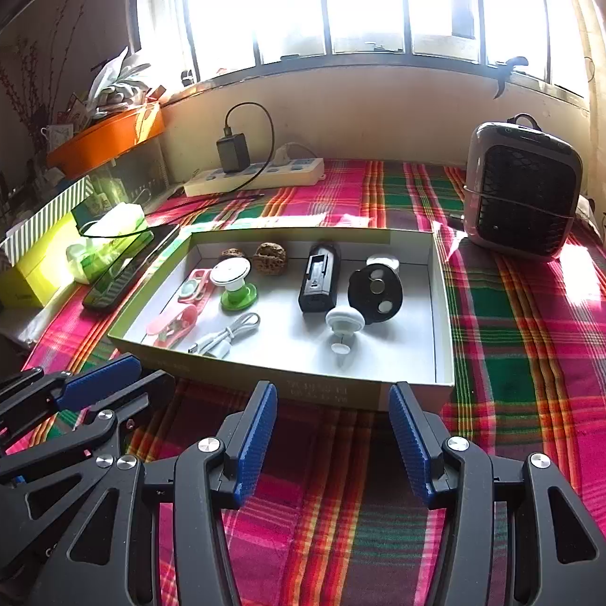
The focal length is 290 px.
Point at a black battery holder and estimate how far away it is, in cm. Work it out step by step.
Pixel: (318, 278)
Edge pixels: (303, 277), (337, 280)
Span in the image = √((337 − 303)² + (280 − 277)²) = 34 px
True span ≈ 2.6 cm
Distance = focal length × true span ÷ span in the image = 290 × 2.6 ÷ 34 = 22.2 cm
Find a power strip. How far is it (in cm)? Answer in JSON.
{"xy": [261, 180], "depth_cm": 41.7}
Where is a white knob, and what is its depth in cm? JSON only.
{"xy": [345, 325], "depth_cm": 18.7}
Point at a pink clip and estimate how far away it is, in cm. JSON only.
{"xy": [172, 325], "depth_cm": 20.2}
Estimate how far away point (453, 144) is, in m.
0.43
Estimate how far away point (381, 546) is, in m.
0.11
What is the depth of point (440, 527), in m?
0.11
